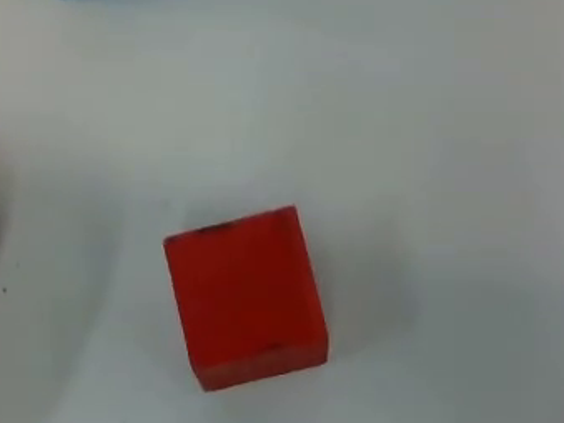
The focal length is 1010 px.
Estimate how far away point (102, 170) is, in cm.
41.7
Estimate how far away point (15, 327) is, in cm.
40.4
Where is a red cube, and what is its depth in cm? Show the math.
Position in the image: (247, 295)
Opposite edges: (228, 221), (266, 376)
Size in pixels = √((266 - 228)² + (376 - 221)²) = 160 px
Physical size ≈ 5.9 cm
Depth = focal length · physical size / size in pixels = 1010 · 5.9 / 160 = 37.2 cm
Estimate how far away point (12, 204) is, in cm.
41.7
